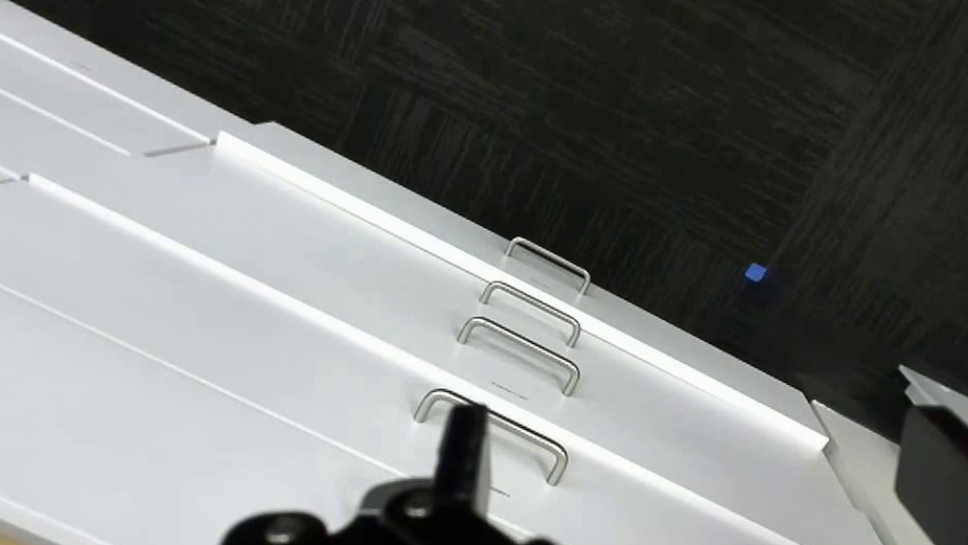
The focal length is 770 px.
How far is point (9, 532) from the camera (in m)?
0.312
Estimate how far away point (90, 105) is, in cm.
77.6
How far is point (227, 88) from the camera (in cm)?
108.7
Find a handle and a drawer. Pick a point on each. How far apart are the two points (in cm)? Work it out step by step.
Handle: at (560, 452), depth ≈ 52.7 cm
Drawer: at (285, 154), depth ≈ 88.1 cm
Offset across the image ≈ 43.1 cm
Depth offset = 88.1 − 52.7 = 35.4 cm
Straight-line distance = √(offset across the image² + depth offset²) = √(43.1² + 35.4²) = 55.8 cm
